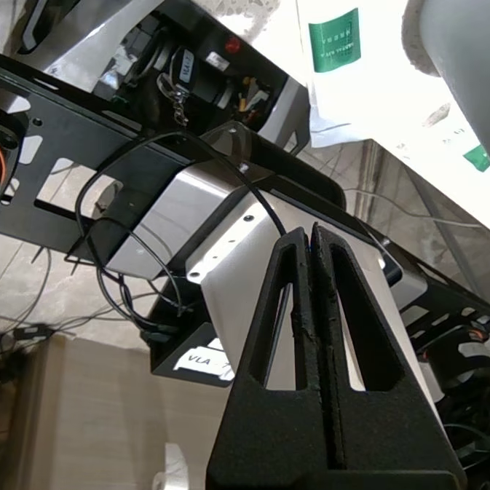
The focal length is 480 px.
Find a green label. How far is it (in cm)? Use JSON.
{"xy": [336, 33], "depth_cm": 24.9}
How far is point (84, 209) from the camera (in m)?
0.408
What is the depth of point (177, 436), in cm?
185.5
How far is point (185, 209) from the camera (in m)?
0.416
